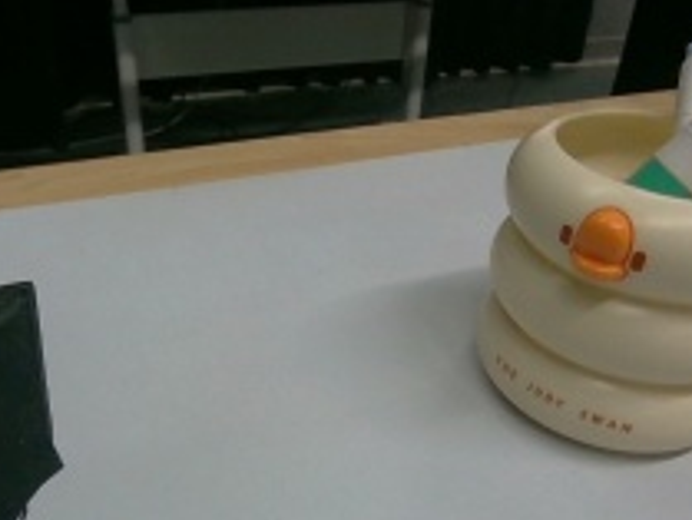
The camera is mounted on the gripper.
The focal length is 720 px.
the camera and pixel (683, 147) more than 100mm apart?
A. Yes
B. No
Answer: A
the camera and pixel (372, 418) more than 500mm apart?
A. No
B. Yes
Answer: A
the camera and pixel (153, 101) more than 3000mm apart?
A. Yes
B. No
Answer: B
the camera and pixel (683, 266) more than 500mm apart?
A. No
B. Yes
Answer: A
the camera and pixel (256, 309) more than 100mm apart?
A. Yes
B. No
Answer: A
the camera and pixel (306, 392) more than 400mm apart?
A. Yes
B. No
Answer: B
